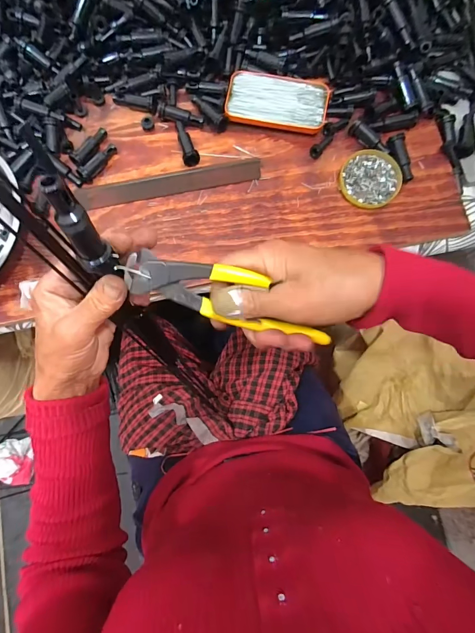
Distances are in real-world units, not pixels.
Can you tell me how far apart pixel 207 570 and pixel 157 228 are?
15.64 inches

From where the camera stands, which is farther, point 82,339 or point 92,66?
point 92,66

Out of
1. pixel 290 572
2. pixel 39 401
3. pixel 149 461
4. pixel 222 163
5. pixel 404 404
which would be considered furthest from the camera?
pixel 404 404

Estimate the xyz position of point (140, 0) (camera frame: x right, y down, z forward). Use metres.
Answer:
(-0.141, -0.451, 0.475)

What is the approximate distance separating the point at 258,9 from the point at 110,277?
526 millimetres

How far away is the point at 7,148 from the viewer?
0.459m

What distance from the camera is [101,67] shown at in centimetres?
48.3

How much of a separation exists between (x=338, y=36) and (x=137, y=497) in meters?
0.767

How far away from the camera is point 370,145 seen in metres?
0.501

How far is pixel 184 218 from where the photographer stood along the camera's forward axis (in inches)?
18.70

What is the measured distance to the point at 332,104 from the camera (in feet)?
1.660

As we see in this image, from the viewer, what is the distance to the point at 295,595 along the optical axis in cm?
20.0

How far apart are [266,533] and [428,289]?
0.215 metres

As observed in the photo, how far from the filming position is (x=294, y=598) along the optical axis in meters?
0.198

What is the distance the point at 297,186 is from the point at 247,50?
22.2cm

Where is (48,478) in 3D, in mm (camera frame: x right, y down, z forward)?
(-174, 149, 290)

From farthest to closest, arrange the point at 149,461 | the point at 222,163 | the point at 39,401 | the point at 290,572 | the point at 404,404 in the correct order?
the point at 404,404 → the point at 149,461 → the point at 222,163 → the point at 39,401 → the point at 290,572

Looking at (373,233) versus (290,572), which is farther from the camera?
(373,233)

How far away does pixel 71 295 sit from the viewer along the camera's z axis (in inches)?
10.09

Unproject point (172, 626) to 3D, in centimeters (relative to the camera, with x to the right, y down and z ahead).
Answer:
(-3.9, 18.3, 18.9)

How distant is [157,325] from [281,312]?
489 millimetres

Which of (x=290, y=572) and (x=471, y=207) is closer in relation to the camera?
(x=290, y=572)

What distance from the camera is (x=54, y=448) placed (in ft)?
0.936
